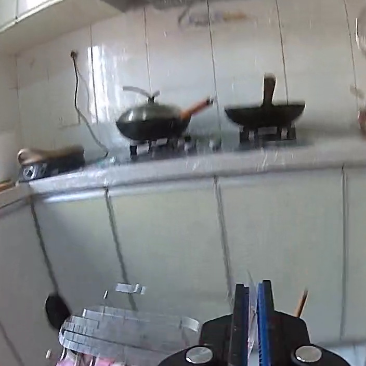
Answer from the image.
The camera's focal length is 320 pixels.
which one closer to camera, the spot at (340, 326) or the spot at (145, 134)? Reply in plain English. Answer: The spot at (340, 326) is the nearer one.
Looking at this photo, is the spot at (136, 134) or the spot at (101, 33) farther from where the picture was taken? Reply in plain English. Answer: The spot at (101, 33), I'd say.
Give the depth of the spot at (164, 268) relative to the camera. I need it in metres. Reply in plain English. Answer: Estimated at 1.11m.
